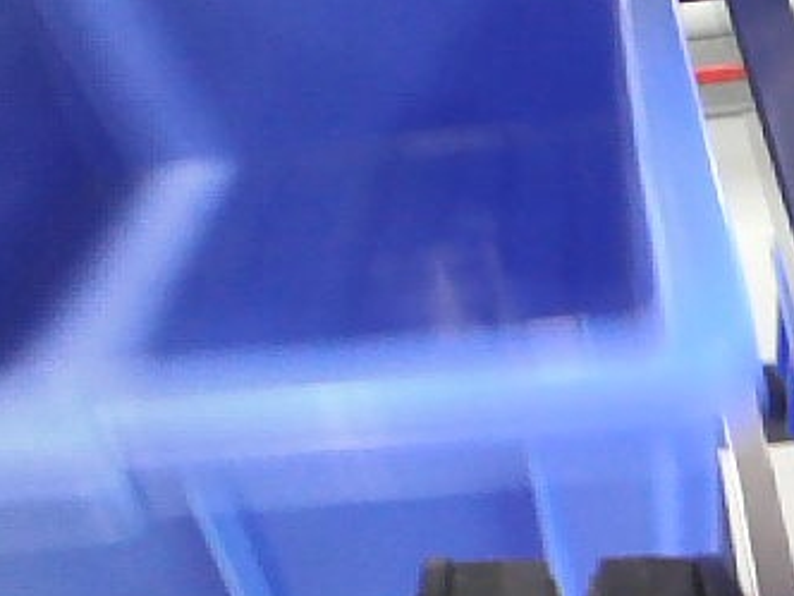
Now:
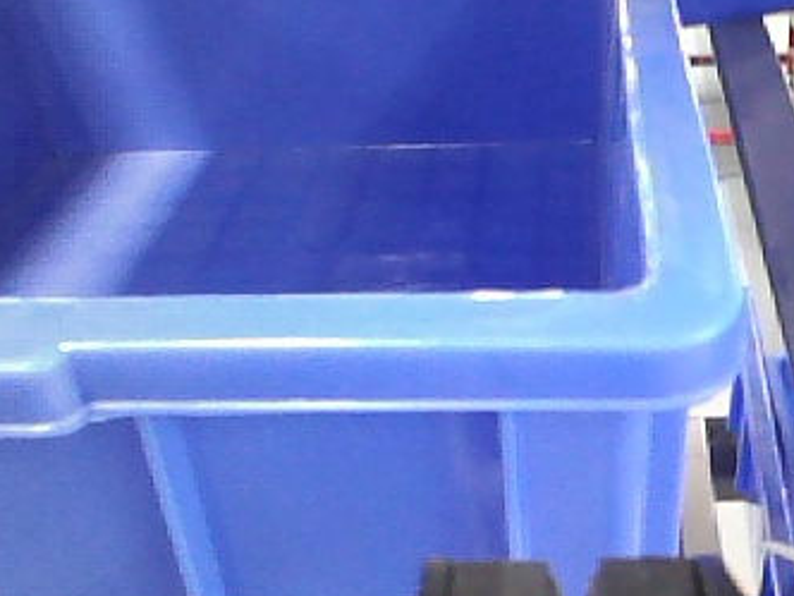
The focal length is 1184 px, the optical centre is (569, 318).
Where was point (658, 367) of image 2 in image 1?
[675, 390]
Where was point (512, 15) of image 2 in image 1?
[523, 3]
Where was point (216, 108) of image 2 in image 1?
[243, 122]
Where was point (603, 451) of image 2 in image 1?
[628, 469]
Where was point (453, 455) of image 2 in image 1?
[484, 484]
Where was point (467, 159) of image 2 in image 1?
[491, 149]
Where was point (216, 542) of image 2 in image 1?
[271, 579]
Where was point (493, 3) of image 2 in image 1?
out of view
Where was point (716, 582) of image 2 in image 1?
on the gripper
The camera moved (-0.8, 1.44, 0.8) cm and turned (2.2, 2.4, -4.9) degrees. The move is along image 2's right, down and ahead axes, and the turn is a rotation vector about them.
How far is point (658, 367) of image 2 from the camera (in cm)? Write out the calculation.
In image 1: (675, 390)
Lens distortion: small
Without the rotation = (675, 390) rotated by (-2.2, -2.4, 4.9) degrees = (617, 442)
Parallax in y = 442 - 367 = 75 px
Pixels from centre = 442 - 318 = 124 px
Depth = (focal length × move down - pixels from centre × move ahead) / parallax = (1184 × 1.44 - 124 × 0.8) / 75 = (1704.96 - 99.2) / 75 = 1605.76 / 75 = 21.4 cm
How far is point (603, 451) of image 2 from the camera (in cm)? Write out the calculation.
In image 1: (628, 469)
Lens distortion: small
Without the rotation = (628, 469) rotated by (-2.2, -2.4, 4.9) degrees = (563, 518)
Parallax in y = 518 - 451 = 67 px
Pixels from centre = 518 - 318 = 200 px
Depth = (focal length × move down - pixels from centre × move ahead) / parallax = (1184 × 1.44 - 200 × 0.8) / 67 = (1704.96 - 160) / 67 = 1544.96 / 67 = 23.1 cm
